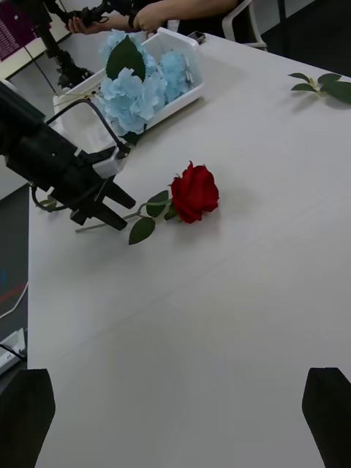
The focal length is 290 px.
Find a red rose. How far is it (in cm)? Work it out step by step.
Position in the image: (197, 191)
Edges: (175, 206), (213, 177)
Apparent size = √((213 - 175)² + (206 - 177)²) = 48 px
Actual size ≈ 7.2 cm
Distance from the camera = focal length · actual size / apparent size = 290 · 7.2 / 48 = 43.5 cm
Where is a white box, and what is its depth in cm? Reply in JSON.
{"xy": [80, 126], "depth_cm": 84.9}
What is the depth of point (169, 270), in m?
0.433
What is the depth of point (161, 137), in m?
0.674
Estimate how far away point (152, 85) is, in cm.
64.0
